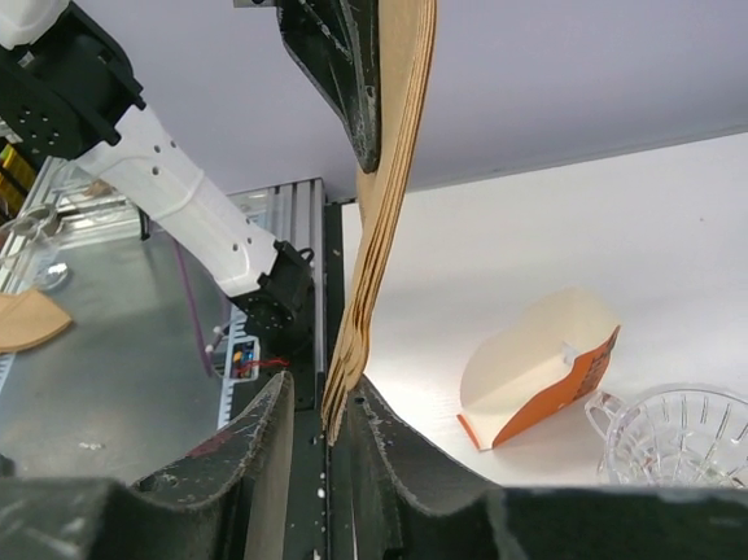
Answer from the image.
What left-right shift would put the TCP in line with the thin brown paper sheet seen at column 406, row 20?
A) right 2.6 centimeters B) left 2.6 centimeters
A) right 2.6 centimeters
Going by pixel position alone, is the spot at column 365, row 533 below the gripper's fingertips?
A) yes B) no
A) yes
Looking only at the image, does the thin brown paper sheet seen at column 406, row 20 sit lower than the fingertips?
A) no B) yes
A) no
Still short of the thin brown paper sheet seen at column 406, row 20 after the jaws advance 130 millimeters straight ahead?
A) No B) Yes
A) No
